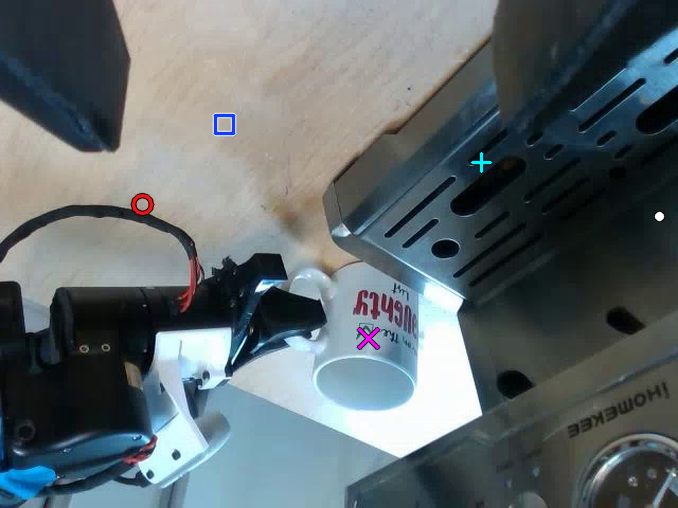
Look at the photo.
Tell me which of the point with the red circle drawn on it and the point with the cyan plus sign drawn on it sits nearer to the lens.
the point with the cyan plus sign drawn on it
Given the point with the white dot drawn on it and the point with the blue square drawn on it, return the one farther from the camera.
the point with the blue square drawn on it
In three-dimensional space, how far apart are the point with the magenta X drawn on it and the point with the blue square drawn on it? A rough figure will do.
about 7 inches
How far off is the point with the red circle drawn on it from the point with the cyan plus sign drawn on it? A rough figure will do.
about 11 inches
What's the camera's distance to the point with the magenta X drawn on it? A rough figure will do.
about 18 inches
